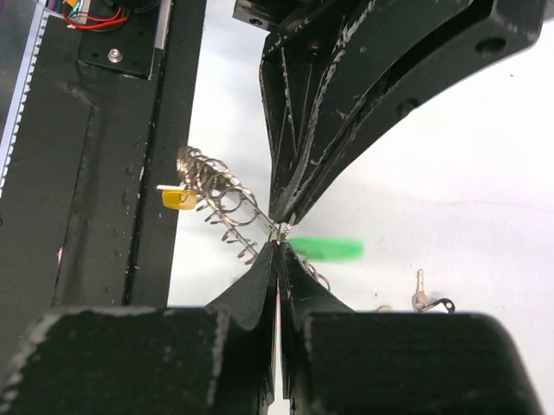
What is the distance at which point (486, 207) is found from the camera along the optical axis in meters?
0.510

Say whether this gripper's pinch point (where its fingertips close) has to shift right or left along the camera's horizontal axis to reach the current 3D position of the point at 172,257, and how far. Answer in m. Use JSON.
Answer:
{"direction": "left", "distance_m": 0.113}

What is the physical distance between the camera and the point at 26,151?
1.069ft

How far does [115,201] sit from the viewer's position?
1.133 ft

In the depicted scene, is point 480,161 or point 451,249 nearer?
point 451,249

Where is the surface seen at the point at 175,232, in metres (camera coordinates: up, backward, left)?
(-0.024, -0.362, 0.113)

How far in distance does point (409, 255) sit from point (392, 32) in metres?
0.394

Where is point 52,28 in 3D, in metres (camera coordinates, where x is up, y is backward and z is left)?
(0.191, -0.353, 0.241)

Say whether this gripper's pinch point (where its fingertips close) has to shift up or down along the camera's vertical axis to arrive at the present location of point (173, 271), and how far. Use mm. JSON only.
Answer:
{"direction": "down", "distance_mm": 48}

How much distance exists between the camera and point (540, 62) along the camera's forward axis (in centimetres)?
61.7

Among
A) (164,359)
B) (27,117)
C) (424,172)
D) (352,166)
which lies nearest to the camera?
(164,359)

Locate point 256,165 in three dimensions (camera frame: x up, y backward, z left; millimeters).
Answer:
(52, -403, 29)

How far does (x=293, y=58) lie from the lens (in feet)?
0.481

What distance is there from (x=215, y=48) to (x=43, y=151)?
0.225 meters

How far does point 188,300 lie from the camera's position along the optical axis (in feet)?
1.159

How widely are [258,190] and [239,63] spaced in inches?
6.43

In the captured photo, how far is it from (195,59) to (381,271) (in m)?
0.348

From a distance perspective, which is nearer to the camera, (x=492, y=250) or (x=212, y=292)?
(x=212, y=292)

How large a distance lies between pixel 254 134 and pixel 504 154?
41.7 cm

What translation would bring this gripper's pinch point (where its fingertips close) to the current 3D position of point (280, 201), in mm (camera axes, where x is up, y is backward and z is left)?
(21, -15, -1)

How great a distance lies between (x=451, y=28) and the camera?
0.096 m

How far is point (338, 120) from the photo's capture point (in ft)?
0.422

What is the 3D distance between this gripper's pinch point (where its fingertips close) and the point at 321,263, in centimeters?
26.6

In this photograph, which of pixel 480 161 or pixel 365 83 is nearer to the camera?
pixel 365 83

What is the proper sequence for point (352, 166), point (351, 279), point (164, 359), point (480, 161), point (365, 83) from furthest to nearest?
point (480, 161) > point (352, 166) > point (351, 279) > point (365, 83) > point (164, 359)

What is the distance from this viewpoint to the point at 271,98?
0.167m

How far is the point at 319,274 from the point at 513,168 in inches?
15.33
